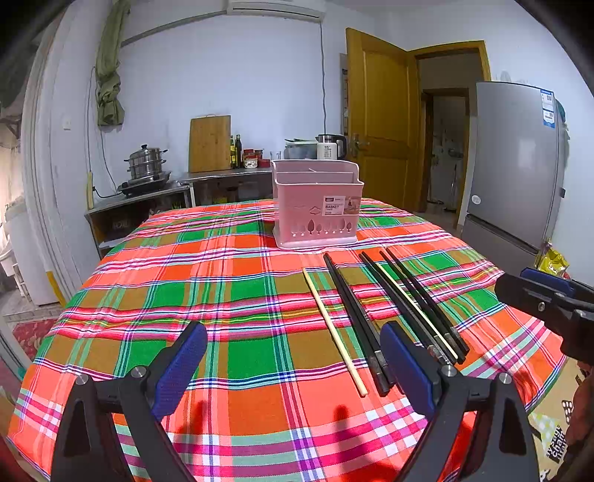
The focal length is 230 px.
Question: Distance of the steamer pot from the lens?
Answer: 113.5 centimetres

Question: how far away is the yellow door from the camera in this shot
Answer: 151.3 centimetres

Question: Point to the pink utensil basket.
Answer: (316, 206)

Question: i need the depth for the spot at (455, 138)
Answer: 268.2 centimetres

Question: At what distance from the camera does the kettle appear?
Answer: 138.2 centimetres

